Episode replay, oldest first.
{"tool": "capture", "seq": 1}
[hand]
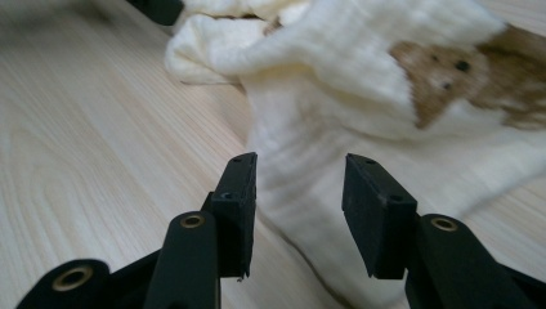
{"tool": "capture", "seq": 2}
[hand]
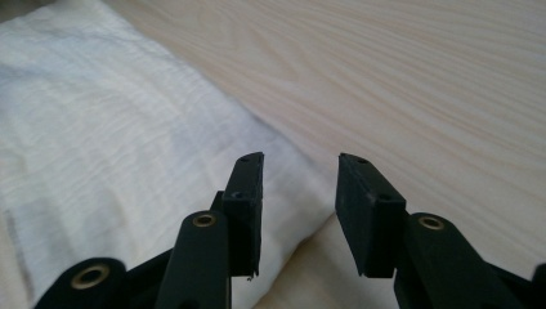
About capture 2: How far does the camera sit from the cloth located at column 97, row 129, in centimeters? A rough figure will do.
Roughly 17 cm
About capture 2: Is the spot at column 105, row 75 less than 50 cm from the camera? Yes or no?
Yes
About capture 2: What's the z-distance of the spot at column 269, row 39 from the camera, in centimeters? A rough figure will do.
Roughly 21 cm
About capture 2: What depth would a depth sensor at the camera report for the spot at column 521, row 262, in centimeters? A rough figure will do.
Roughly 12 cm
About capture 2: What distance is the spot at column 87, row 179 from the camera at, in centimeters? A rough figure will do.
Roughly 15 cm
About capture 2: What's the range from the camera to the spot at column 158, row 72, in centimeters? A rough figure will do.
Roughly 20 cm
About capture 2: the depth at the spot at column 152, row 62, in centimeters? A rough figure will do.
Roughly 20 cm
